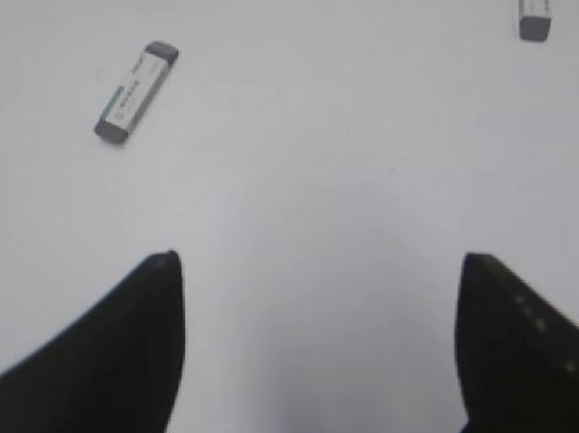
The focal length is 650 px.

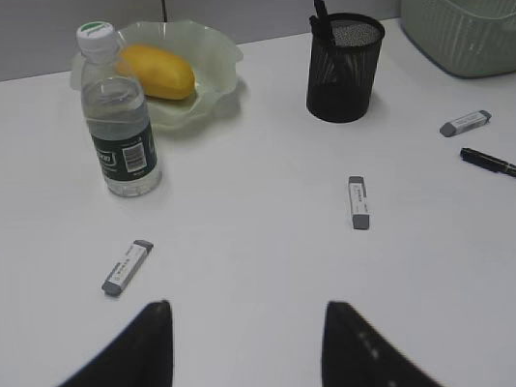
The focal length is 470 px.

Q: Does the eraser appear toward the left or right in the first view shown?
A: left
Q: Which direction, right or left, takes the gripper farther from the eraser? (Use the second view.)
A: left
